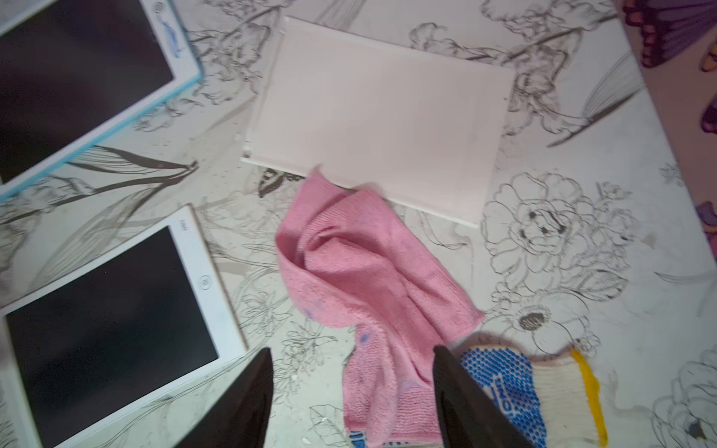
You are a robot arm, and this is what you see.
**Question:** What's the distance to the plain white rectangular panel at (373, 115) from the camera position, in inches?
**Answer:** 10.4 inches, roughly.

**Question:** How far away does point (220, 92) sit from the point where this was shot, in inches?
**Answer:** 11.0 inches, roughly.

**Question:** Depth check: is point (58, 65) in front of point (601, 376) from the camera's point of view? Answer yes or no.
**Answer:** No.

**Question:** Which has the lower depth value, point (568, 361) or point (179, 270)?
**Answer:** Point (568, 361) sits closer.

